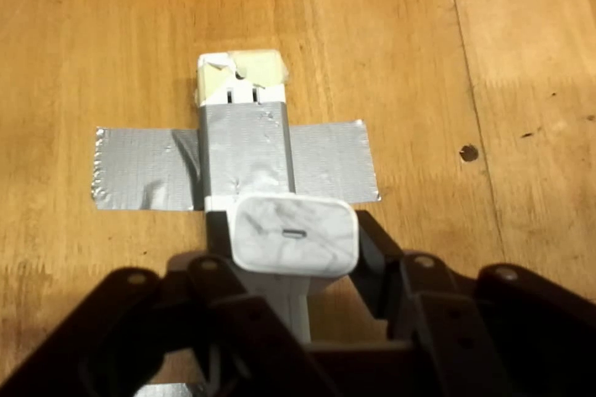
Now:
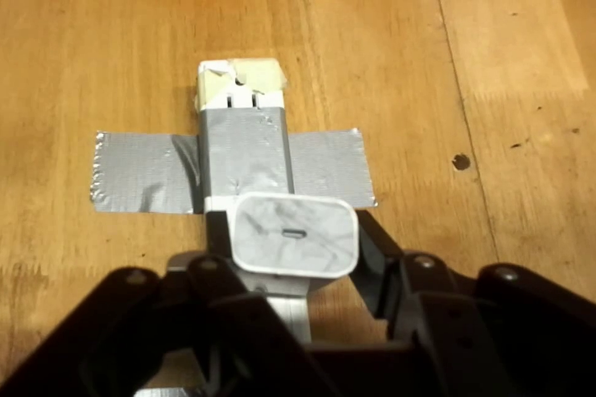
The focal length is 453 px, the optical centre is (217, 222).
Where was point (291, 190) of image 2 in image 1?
[292, 188]
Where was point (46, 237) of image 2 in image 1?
[49, 235]
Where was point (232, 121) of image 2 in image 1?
[232, 117]
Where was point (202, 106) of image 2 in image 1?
[202, 102]
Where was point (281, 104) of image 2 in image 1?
[282, 98]
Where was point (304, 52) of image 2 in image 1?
[307, 39]
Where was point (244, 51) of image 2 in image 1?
[245, 40]
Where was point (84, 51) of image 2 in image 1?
[83, 43]
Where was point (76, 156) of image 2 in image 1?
[77, 153]
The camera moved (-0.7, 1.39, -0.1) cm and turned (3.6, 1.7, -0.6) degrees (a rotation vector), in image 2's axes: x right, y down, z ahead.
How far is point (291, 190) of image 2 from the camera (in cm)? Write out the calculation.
In image 1: (292, 188)
Lens distortion: small
With the camera's turn undone = (292, 188) rotated by (-3.6, -1.7, 0.6) degrees = (278, 217)
Parallax in y = 217 - 190 = 27 px
Pixels from centre = 217 - 222 = -5 px
Depth = (focal length × move down - pixels from centre × move ahead) / parallax = (453 × 1.39 - (-5) × (-0.1)) / 27 = (629.67 - 0.5) / 27 = 629.17 / 27 = 23.3 cm
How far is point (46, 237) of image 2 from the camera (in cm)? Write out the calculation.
In image 1: (49, 235)
Lens distortion: small
With the camera's turn undone = (49, 235) rotated by (-3.6, -1.7, 0.6) degrees = (33, 262)
Parallax in y = 262 - 237 = 25 px
Pixels from centre = 262 - 222 = 40 px
Depth = (focal length × move down - pixels from centre × move ahead) / parallax = (453 × 1.39 - 40 × (-0.1)) / 25 = (629.67 - (-4)) / 25 = 633.67 / 25 = 25.3 cm
